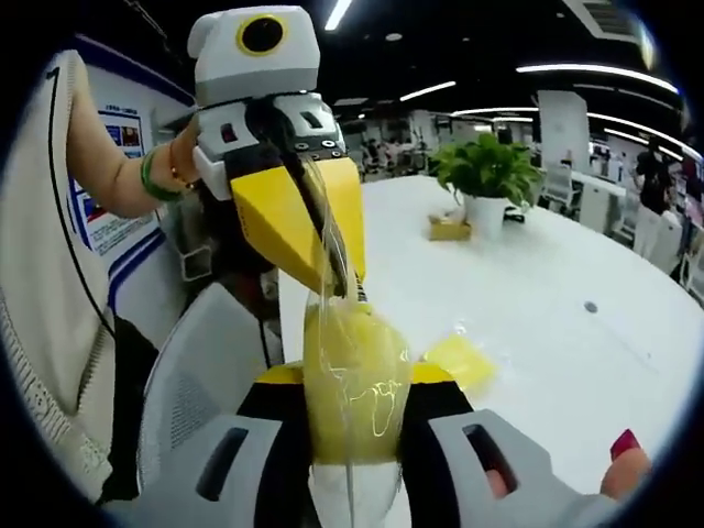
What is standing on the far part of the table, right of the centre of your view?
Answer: a leafy potted plant
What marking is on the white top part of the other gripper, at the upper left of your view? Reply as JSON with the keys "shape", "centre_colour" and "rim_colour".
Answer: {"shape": "circle", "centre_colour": "black", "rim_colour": "yellow"}
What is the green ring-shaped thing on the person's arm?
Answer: It is a bracelet worn around the person's wrist.
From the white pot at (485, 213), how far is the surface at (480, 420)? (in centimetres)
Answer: About 69 centimetres apart.
